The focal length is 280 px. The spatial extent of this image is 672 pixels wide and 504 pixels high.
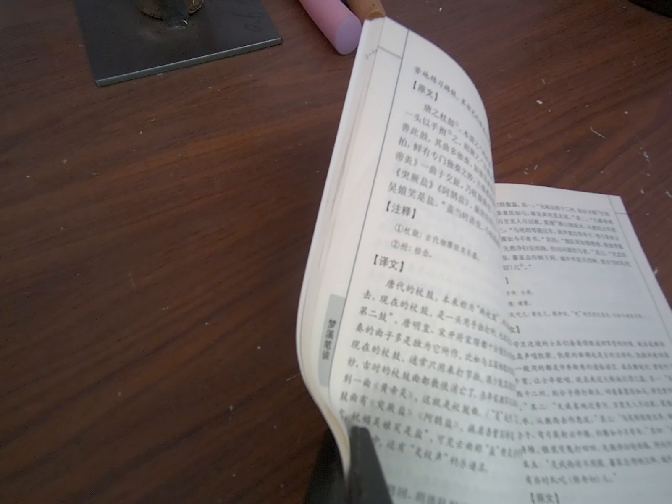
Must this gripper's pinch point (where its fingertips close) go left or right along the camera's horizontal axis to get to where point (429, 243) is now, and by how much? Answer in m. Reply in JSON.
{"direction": "right", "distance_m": 0.035}

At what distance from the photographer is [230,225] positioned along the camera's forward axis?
174mm

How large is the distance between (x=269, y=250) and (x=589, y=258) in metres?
0.201

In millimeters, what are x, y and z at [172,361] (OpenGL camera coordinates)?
(-81, -52, -143)

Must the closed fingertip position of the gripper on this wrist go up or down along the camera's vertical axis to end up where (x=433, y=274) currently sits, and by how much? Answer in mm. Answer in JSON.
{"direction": "up", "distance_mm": 45}

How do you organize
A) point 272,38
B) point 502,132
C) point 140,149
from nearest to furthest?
point 140,149 < point 502,132 < point 272,38

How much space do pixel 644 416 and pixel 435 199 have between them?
0.153 metres

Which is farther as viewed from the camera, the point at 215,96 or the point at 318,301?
the point at 215,96

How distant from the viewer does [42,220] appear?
172 mm

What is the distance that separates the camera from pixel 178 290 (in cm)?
15.8

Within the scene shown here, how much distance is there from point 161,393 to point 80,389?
1.50 inches

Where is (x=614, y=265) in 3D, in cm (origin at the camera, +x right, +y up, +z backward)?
(17.7, -0.8, -17.1)

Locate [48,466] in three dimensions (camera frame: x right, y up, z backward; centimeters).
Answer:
(-12.5, -8.8, -12.6)

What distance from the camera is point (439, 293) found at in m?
0.111

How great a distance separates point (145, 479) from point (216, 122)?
0.196 meters

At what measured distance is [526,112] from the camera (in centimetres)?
22.5

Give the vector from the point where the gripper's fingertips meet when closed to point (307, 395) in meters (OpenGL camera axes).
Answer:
(-0.018, -0.013, -0.045)

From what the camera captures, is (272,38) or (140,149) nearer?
(140,149)

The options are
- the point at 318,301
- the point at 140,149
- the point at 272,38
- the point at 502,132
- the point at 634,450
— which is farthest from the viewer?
the point at 272,38

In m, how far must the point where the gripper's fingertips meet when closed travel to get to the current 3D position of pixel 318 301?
0.040

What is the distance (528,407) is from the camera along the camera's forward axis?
0.135 m

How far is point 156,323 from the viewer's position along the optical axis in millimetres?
150

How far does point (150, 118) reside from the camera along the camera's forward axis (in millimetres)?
205

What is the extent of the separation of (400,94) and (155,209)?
0.153 m

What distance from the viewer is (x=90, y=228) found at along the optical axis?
0.171 m

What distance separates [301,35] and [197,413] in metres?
0.270

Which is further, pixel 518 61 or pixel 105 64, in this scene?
pixel 518 61
